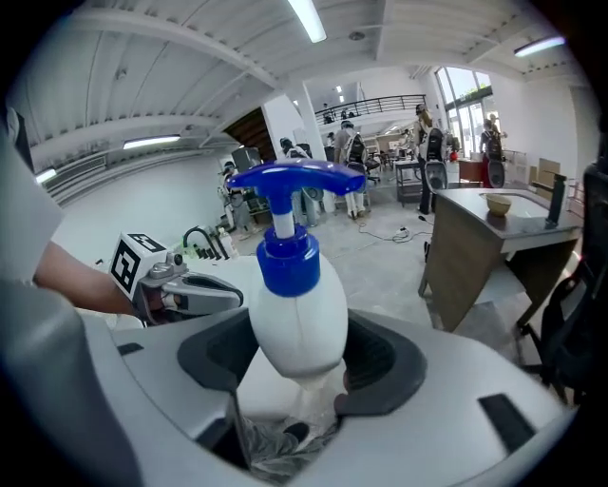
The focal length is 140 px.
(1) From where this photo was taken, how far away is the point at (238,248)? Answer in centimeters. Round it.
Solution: Close to 260 cm.
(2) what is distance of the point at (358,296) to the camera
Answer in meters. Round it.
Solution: Roughly 1.07 m.
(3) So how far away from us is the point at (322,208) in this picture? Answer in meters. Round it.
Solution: About 3.09 m from the camera.
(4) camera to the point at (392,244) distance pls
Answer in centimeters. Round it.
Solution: Roughly 149 cm from the viewpoint.
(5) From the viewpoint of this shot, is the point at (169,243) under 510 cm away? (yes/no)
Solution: yes
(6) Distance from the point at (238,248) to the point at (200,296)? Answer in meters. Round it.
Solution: roughly 2.67 m
